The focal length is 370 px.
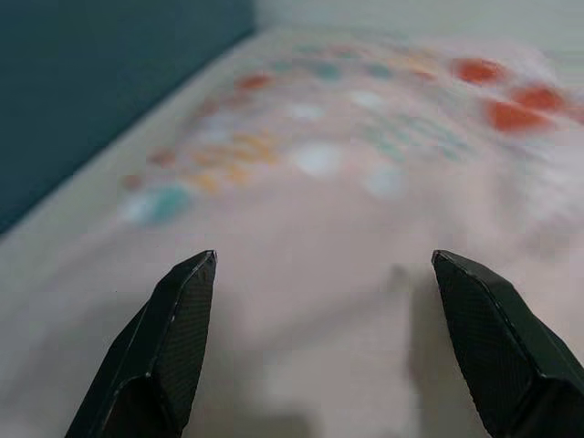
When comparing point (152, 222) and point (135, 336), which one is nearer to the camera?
point (135, 336)

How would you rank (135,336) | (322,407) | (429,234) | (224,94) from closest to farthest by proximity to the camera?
1. (135,336)
2. (322,407)
3. (429,234)
4. (224,94)

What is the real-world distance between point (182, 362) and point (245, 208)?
0.253 ft

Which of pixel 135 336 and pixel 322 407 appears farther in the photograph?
pixel 322 407

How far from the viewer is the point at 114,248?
0.439 feet

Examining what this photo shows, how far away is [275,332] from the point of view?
4.34 inches

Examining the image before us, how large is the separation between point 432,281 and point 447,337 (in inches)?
0.73

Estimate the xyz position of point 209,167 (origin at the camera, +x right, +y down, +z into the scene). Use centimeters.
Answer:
(-3.9, -2.2, 17.3)

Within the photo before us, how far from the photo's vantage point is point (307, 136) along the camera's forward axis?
19.4 centimetres

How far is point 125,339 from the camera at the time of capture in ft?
0.24

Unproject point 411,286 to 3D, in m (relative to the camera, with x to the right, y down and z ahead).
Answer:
(0.039, 0.023, 0.120)

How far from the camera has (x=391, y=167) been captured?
0.16 meters

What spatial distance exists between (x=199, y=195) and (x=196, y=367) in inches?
3.25

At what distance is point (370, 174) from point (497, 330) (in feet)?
0.31

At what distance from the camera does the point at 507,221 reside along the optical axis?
5.22 inches

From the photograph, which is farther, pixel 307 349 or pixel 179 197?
pixel 179 197

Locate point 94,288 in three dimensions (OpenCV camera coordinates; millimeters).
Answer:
(-65, 24, 121)

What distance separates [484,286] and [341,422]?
5.1 centimetres

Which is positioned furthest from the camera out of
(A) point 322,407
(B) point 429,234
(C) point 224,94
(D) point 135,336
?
(C) point 224,94

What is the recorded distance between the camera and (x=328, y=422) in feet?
0.32

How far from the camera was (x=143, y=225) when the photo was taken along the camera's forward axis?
142 millimetres

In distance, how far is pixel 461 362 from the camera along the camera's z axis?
0.297 feet

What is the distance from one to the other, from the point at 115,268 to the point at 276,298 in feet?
0.19
